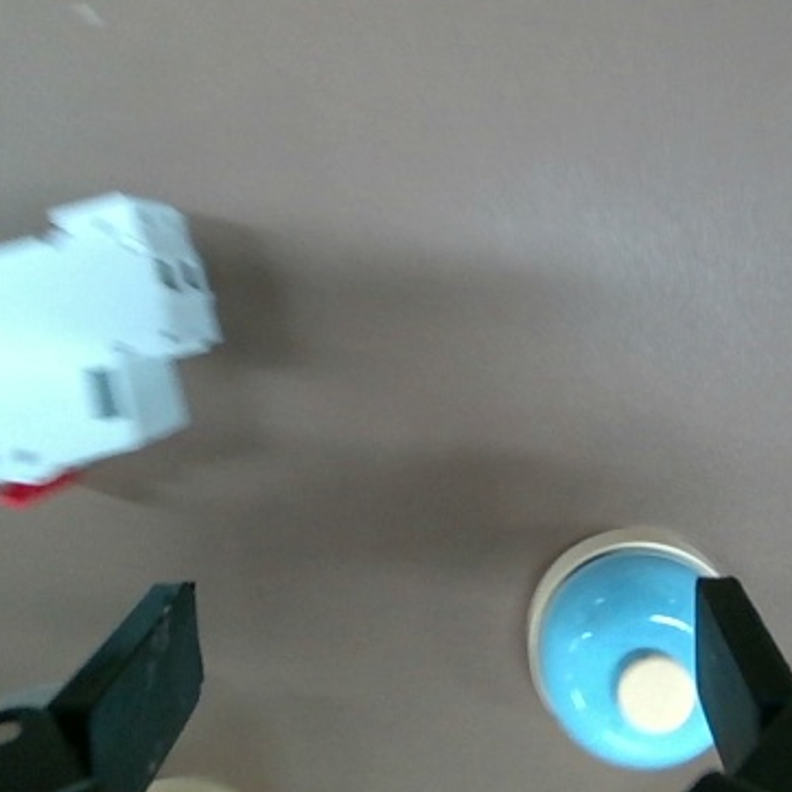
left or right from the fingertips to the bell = right
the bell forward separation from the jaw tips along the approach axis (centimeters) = 5.2
